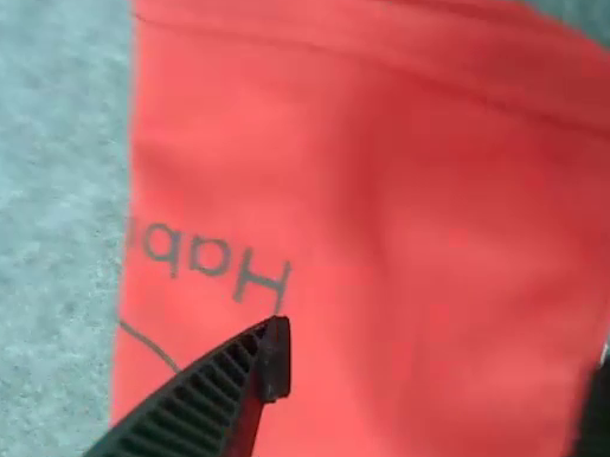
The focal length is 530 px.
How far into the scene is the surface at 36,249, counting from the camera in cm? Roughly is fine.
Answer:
Approximately 20 cm.
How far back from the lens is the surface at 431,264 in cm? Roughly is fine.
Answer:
Approximately 14 cm.
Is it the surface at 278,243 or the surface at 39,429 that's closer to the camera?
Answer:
The surface at 278,243.
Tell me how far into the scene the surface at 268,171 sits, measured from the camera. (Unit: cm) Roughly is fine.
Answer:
Approximately 16 cm.
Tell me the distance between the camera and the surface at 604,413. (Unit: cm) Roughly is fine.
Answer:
Approximately 9 cm.
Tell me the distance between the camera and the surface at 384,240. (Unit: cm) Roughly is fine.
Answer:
Approximately 15 cm.
